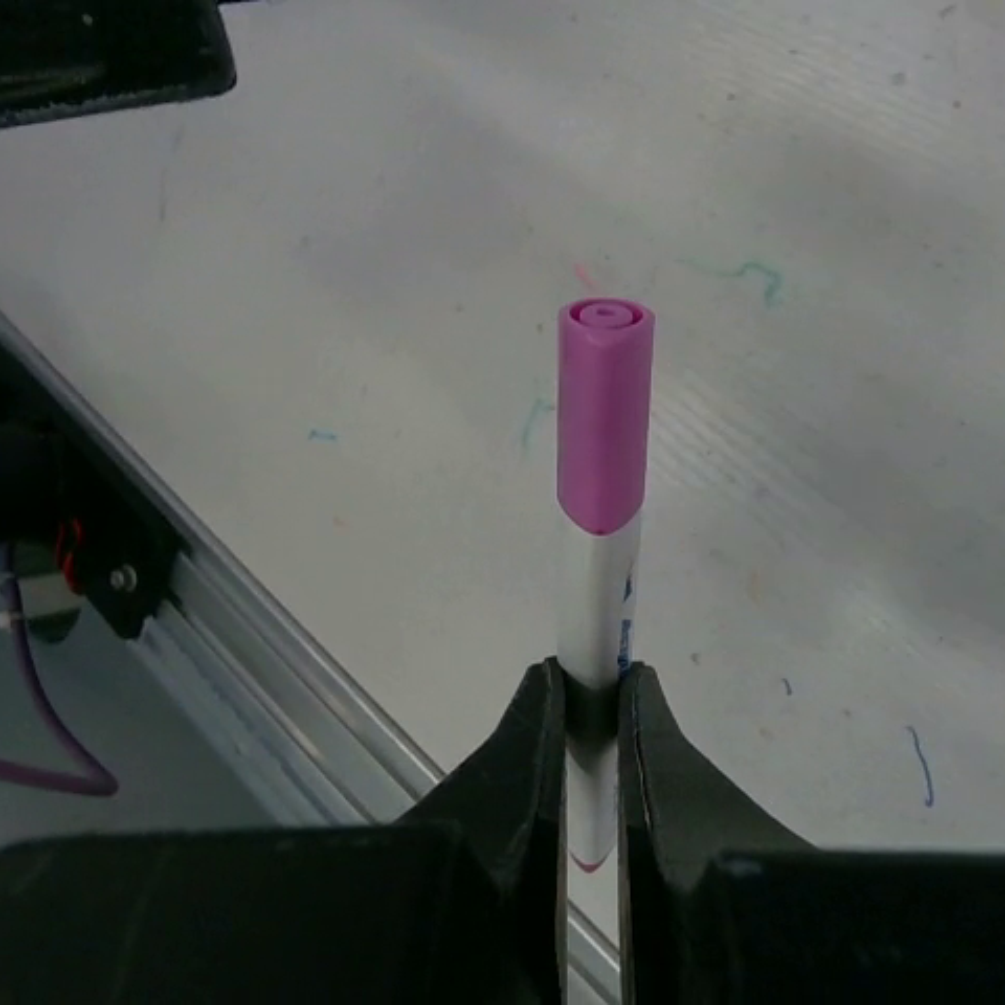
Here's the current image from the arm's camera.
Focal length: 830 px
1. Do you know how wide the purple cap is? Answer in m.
roughly 0.011 metres
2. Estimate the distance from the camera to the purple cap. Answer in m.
roughly 0.096 metres
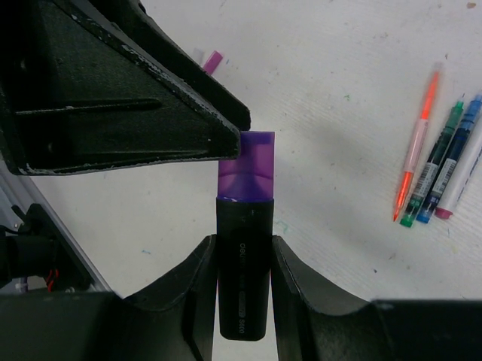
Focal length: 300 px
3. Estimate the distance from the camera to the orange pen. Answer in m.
roughly 0.254 metres
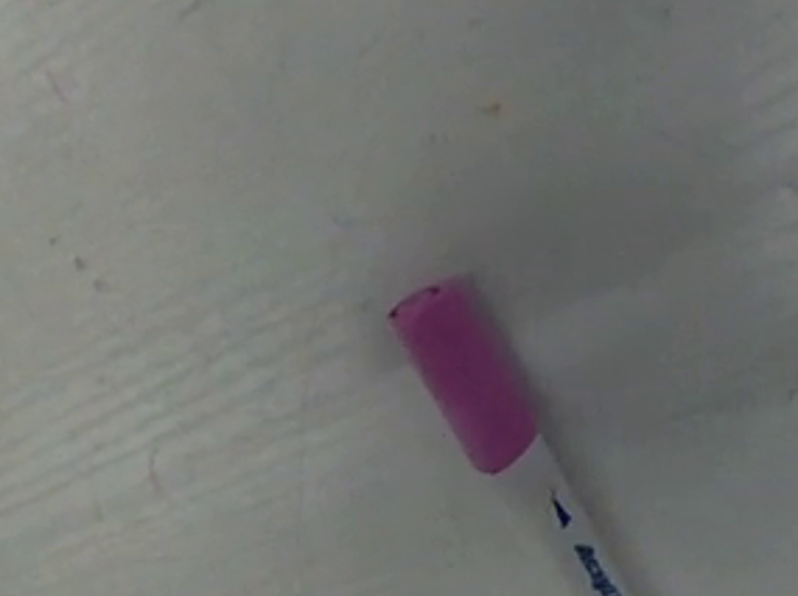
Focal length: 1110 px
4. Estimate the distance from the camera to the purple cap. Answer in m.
roughly 0.178 metres
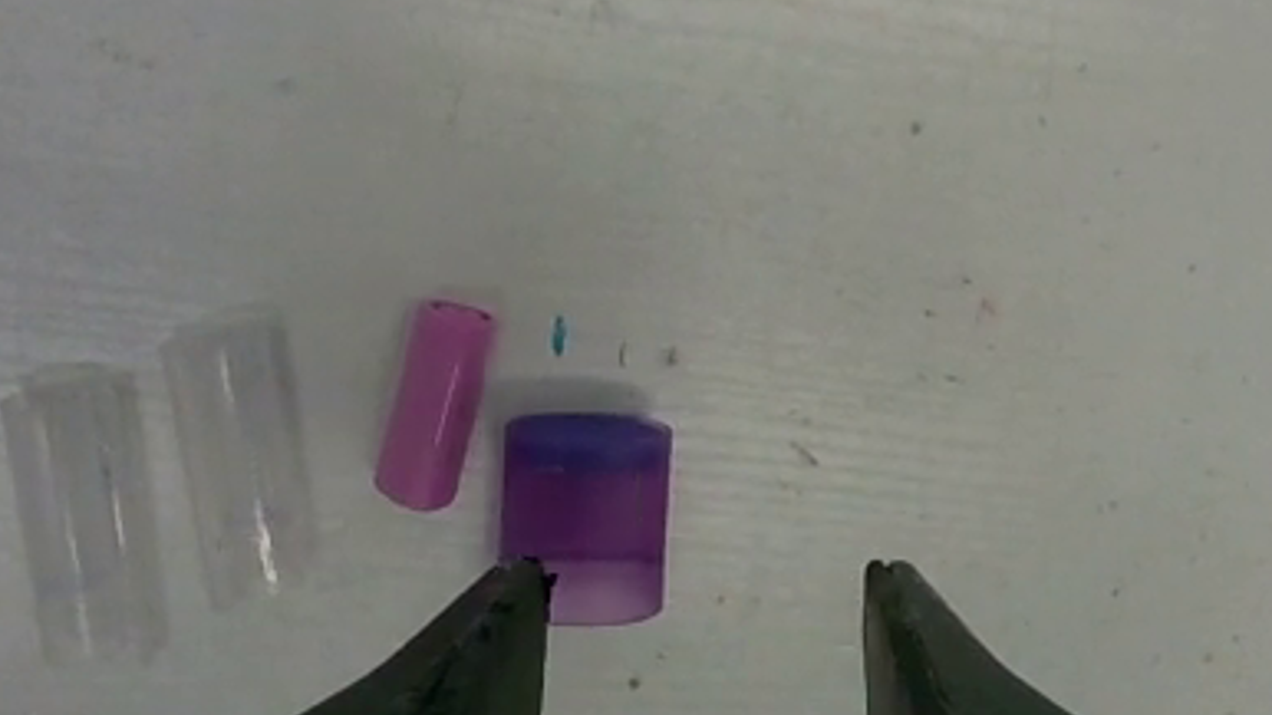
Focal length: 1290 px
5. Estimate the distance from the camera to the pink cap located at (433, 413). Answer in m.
roughly 0.192 metres
